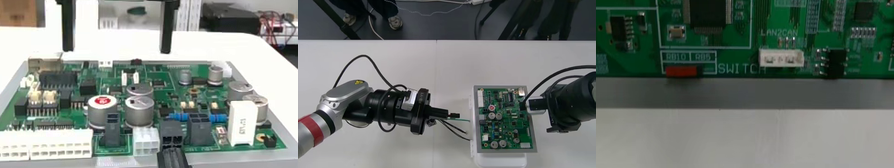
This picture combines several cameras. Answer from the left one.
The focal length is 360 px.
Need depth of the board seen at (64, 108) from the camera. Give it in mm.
That's 255 millimeters.

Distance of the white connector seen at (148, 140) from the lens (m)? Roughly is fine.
Maybe 0.20 meters.

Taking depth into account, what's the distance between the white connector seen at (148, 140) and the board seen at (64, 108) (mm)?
Around 84 millimeters, point to point.

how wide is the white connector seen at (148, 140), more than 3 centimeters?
No

